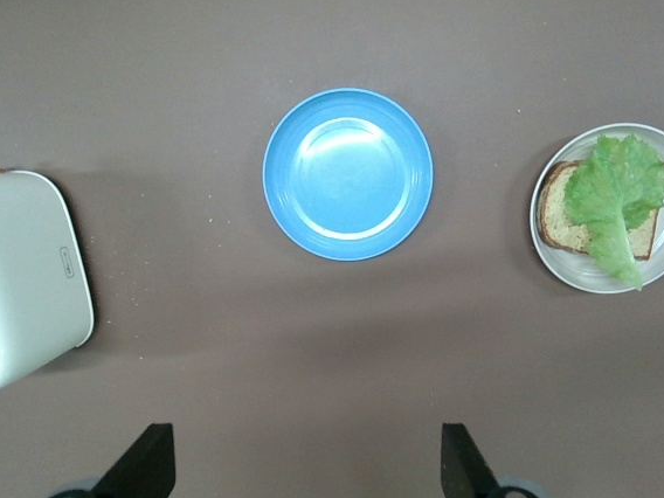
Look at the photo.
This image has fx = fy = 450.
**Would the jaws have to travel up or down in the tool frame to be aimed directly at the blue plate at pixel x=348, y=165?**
up

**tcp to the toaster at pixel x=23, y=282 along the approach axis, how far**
31.0 centimetres

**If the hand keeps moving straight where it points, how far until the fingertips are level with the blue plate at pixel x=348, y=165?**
39.5 centimetres

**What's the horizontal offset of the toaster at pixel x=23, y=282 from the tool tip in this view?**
32.1 centimetres left

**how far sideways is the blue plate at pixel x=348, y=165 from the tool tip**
2.2 centimetres right

